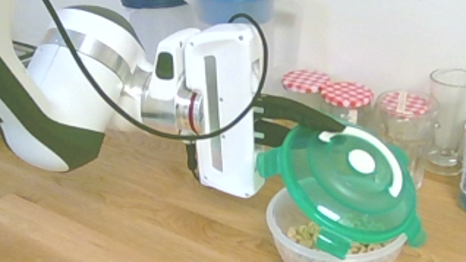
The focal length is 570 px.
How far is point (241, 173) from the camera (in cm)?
67.0
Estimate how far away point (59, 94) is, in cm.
55.9
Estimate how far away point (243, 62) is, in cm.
59.9
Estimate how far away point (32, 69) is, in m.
0.574
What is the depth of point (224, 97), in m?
0.628
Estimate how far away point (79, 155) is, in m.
0.572
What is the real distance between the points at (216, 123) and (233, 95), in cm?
4.7
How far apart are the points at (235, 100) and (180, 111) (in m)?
0.065
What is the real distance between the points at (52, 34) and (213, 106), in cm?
18.1
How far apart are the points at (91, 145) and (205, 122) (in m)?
0.134
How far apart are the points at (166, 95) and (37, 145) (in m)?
0.146
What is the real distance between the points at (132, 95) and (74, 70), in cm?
8.7
